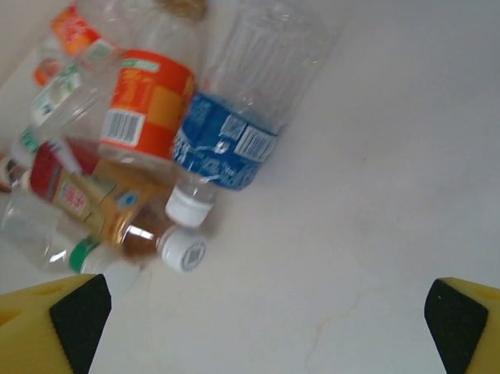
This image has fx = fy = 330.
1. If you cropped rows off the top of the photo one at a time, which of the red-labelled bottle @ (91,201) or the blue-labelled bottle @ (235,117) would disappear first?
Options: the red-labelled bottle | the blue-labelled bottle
the blue-labelled bottle
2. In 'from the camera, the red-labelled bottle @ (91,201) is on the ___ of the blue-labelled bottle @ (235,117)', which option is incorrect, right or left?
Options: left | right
right
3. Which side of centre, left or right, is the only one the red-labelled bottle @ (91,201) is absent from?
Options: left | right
right
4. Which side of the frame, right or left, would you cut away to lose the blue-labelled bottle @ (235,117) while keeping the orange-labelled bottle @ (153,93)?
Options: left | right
right
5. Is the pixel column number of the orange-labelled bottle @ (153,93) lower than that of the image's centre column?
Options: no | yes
yes
